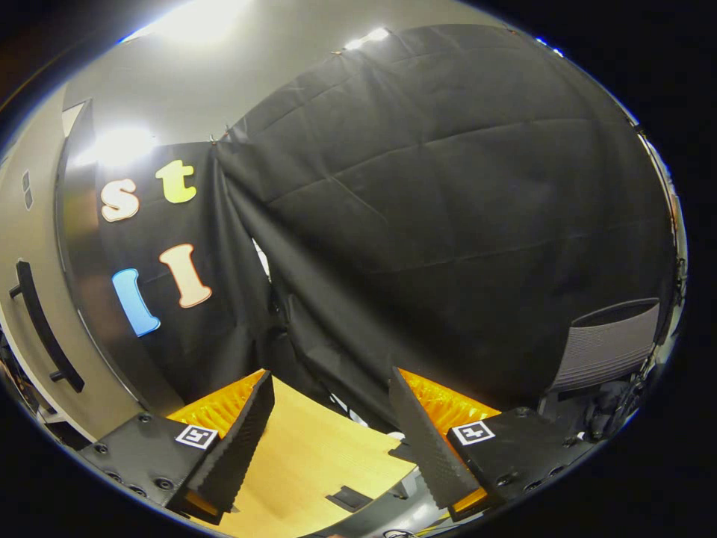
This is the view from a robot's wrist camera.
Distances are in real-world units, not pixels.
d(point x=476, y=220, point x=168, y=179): 134 cm
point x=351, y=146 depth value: 64 cm
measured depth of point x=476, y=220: 52 cm
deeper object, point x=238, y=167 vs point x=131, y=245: point x=238, y=167
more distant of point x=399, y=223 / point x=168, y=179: point x=168, y=179
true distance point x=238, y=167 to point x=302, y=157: 44 cm
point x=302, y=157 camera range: 75 cm
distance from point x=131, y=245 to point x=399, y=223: 107 cm
